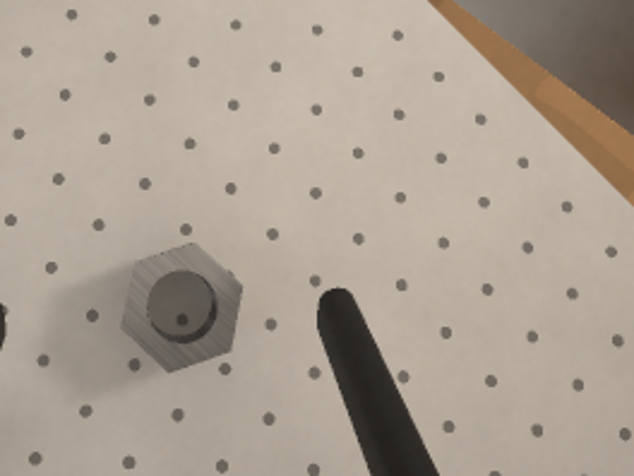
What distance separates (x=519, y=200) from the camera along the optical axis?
0.903 feet

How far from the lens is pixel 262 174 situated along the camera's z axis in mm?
248

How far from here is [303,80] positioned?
253 millimetres

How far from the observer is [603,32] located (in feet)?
3.820

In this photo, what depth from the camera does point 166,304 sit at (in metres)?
0.237

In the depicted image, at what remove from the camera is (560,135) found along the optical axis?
11.06 inches

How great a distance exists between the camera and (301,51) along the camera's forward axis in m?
0.253

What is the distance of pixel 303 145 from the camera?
252mm
